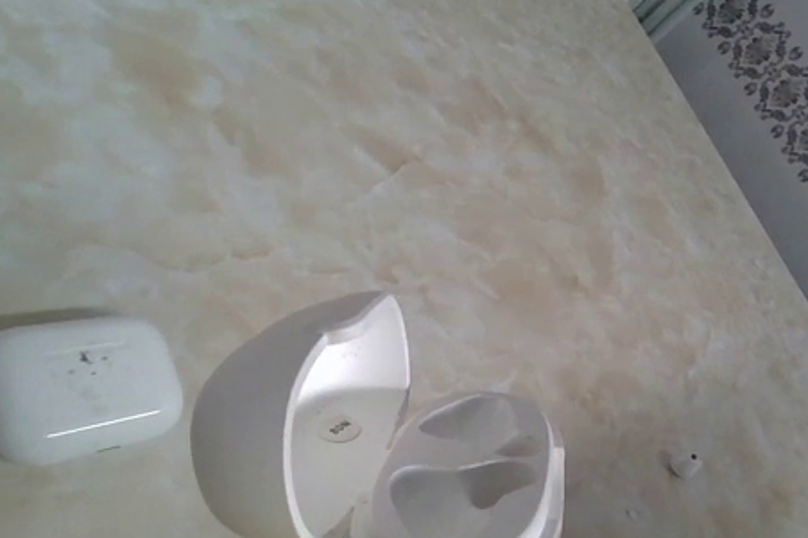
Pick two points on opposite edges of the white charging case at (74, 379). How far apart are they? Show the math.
True size: about 4.2 cm
Opposite edges: (61, 324), (92, 453)
Size in the image = sqrt((92 - 61)^2 + (453 - 324)^2) = 133 px
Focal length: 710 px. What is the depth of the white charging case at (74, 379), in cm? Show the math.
Depth = focal length * true size / size in the image = 710 * 4.2 / 133 = 22.4 cm
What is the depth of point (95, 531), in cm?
22.0
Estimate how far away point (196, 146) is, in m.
0.317
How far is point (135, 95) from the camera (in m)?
0.309
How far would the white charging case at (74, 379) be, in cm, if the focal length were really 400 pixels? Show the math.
Depth = focal length * true size / size in the image = 400 * 4.2 / 133 = 12.6 cm
